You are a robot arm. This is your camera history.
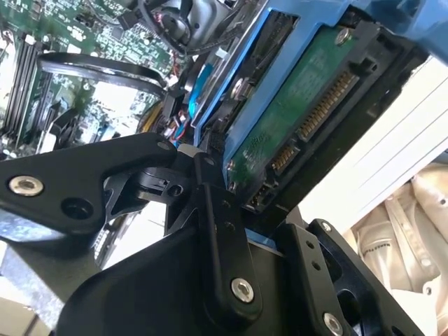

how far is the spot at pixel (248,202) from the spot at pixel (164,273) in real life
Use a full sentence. The distance of the spot at pixel (164,273) from the spot at pixel (248,202) is about 0.047 metres.
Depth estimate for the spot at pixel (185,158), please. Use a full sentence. Looking through the camera, the spot at pixel (185,158) is about 0.117 metres away.
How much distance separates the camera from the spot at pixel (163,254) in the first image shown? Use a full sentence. The depth of the spot at pixel (163,254) in the first image shown is 0.069 metres.
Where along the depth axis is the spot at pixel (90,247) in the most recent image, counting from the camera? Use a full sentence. The estimated depth of the spot at pixel (90,247) in the most recent image from the camera is 0.067 metres.
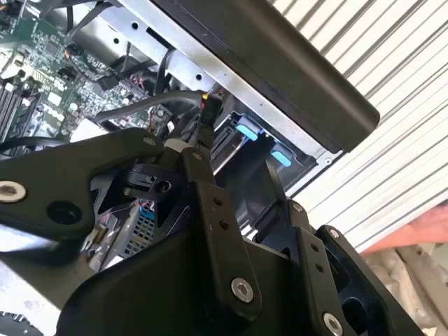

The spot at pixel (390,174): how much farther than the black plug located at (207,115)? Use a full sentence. In this image, the spot at pixel (390,174) is behind the black plug located at (207,115) by roughly 0.238 metres.
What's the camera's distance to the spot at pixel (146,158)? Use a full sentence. The spot at pixel (146,158) lies at roughly 0.104 metres from the camera.
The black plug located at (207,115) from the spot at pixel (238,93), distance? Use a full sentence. The Euclidean distance from the black plug located at (207,115) to the spot at pixel (238,93) measures 0.032 metres.
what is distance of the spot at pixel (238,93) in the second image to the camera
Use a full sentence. The distance from the camera to the spot at pixel (238,93) in the second image is 0.166 metres.
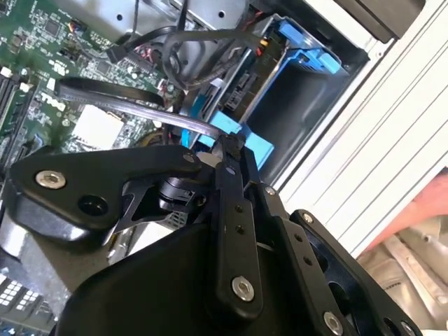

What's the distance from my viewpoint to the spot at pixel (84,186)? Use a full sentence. The spot at pixel (84,186) appears at a camera distance of 0.073 metres.
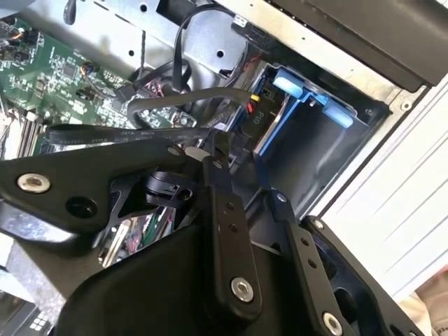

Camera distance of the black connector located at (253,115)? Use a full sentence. The camera's distance to the black connector located at (253,115) comes out to 0.158 metres.
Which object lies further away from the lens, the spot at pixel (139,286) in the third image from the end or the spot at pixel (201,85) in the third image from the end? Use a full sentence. Looking at the spot at pixel (139,286) in the third image from the end and the spot at pixel (201,85) in the third image from the end, the one further back is the spot at pixel (201,85) in the third image from the end.
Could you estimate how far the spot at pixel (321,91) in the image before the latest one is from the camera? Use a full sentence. Along the camera's viewing axis, the spot at pixel (321,91) in the image before the latest one is 0.229 metres out.
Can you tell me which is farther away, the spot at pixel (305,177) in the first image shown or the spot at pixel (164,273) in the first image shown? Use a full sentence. Of the spot at pixel (305,177) in the first image shown and the spot at pixel (164,273) in the first image shown, the one sitting further away is the spot at pixel (305,177) in the first image shown.
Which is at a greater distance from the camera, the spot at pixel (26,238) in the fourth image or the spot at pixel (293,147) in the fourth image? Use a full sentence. As for the spot at pixel (26,238) in the fourth image and the spot at pixel (293,147) in the fourth image, the farther away is the spot at pixel (293,147) in the fourth image.
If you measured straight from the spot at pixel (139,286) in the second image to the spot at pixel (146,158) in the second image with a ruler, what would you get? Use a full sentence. A string stretched from the spot at pixel (139,286) in the second image to the spot at pixel (146,158) in the second image would measure 0.053 metres.
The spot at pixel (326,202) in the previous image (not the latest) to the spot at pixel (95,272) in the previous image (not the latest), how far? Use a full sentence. The Euclidean distance from the spot at pixel (326,202) in the previous image (not the latest) to the spot at pixel (95,272) in the previous image (not the latest) measures 0.398 metres.
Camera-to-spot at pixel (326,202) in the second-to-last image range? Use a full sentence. The spot at pixel (326,202) in the second-to-last image has a depth from the camera of 0.416 metres.
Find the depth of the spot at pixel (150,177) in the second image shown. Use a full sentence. The camera depth at the spot at pixel (150,177) in the second image shown is 0.101 metres.
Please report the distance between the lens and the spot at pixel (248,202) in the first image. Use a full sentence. The distance from the camera to the spot at pixel (248,202) in the first image is 0.104 metres.
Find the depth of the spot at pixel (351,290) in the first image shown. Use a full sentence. Relative to the camera, the spot at pixel (351,290) in the first image shown sits at a depth of 0.096 metres.
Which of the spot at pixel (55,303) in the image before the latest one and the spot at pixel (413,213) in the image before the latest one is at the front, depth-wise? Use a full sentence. Checking the spot at pixel (55,303) in the image before the latest one against the spot at pixel (413,213) in the image before the latest one, the one with less depth is the spot at pixel (55,303) in the image before the latest one.
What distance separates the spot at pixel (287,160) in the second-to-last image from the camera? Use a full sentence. The distance from the camera to the spot at pixel (287,160) in the second-to-last image is 0.213 metres.
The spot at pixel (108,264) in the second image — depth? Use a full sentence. The estimated depth of the spot at pixel (108,264) in the second image from the camera is 0.259 metres.
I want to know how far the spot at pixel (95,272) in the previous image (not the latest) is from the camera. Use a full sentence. The range from the camera to the spot at pixel (95,272) in the previous image (not the latest) is 0.064 metres.
